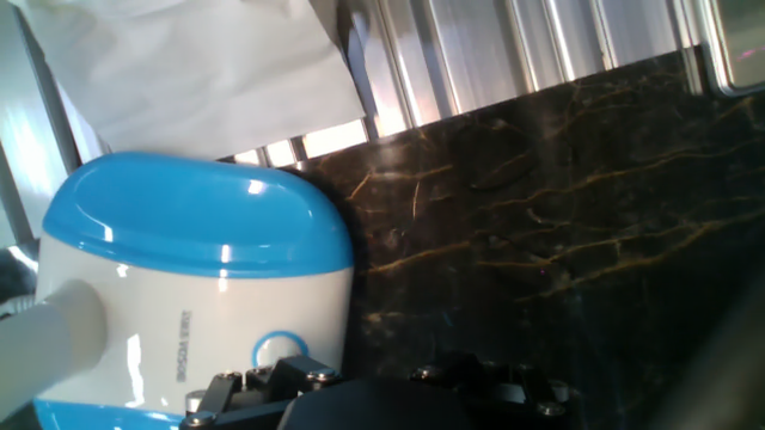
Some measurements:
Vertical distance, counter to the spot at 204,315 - 0.033 m.
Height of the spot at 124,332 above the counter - 0.034 m.
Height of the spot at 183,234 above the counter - 0.029 m.
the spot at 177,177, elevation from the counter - 0.021 m.
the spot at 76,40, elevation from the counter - 0.042 m.
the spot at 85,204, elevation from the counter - 0.027 m.
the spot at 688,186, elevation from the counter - 0.000 m.
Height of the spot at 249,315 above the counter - 0.032 m.
